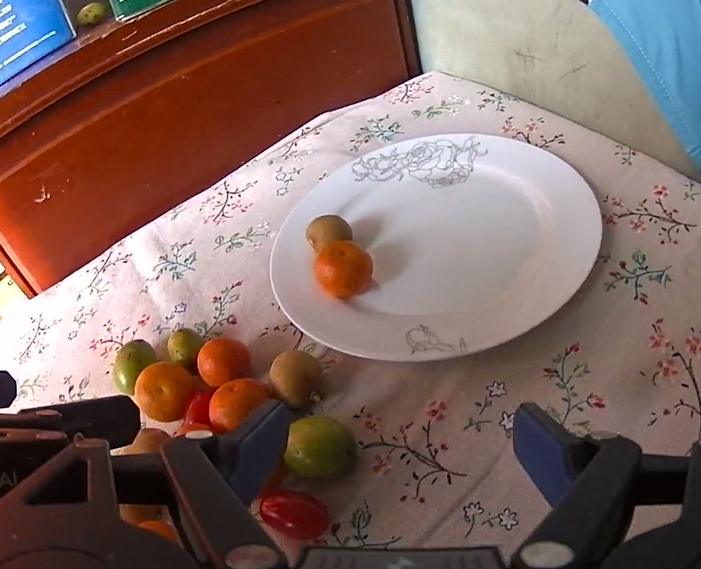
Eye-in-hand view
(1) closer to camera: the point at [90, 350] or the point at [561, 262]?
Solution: the point at [561, 262]
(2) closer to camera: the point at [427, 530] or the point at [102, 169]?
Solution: the point at [427, 530]
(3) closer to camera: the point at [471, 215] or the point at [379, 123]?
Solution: the point at [471, 215]
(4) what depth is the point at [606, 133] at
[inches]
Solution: 12.9 in
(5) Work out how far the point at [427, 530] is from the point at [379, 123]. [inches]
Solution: 13.5 in
